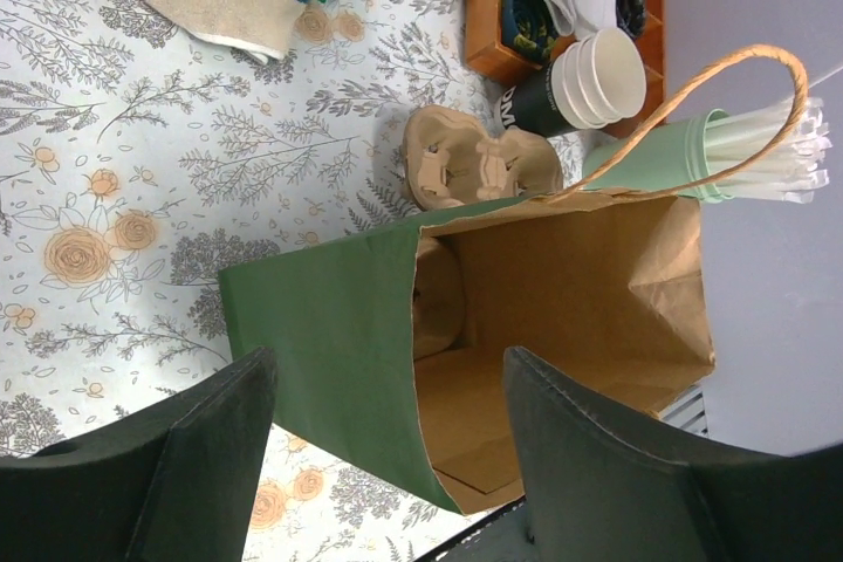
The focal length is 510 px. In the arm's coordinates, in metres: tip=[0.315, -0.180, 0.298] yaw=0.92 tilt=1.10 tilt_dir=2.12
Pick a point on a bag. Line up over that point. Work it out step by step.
Bag: at (581, 258)
Where the gripper would land: (180, 342)
Offset right in the picture ≈ 0.223 m
Offset up in the picture ≈ 0.059 m
Picture right, in the arm's axes = (cos(yaw), sin(yaw)) = (cos(0.92), sin(0.92)) = (0.606, 0.796)
Picture up, in the arm's axes = (-sin(yaw), cos(yaw)) = (-0.796, 0.606)
Move = offset right × picture right + offset up × picture up = 0.223 × (0.606, 0.796) + 0.059 × (-0.796, 0.606) = (0.088, 0.213) m
Target = tip + move = (0.315, -0.180) + (0.088, 0.213) = (0.403, 0.033) m
Distance to move = √(0.088² + 0.213²) = 0.230 m
Lined up before the move (within 0.02 m)? 0.230 ≥ 0.02, so no
